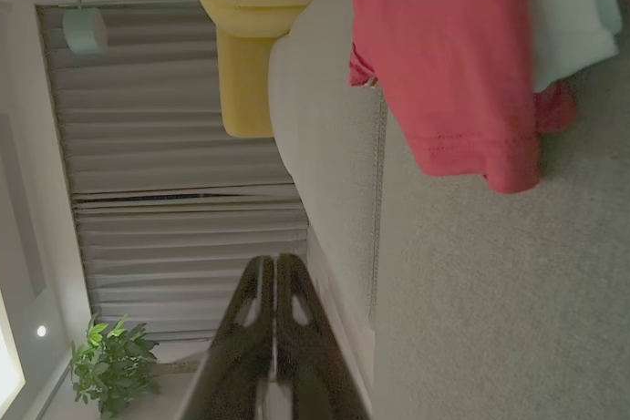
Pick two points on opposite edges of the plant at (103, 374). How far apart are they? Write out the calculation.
Actual size ≈ 65.8 cm
Edges: (76, 396), (147, 339)
Size in pixels = √((147 - 76)² + (396 - 339)²) = 91 px
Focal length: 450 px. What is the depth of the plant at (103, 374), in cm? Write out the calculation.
Depth = focal length · actual size / size in pixels = 450 · 65.8 / 91 = 325.4 cm
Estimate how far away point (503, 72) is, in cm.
13.8
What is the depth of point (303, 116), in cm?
98.0
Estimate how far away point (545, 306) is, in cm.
17.0
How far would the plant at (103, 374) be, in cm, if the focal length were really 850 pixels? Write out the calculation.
Depth = focal length · actual size / size in pixels = 850 · 65.8 / 91 = 614.6 cm
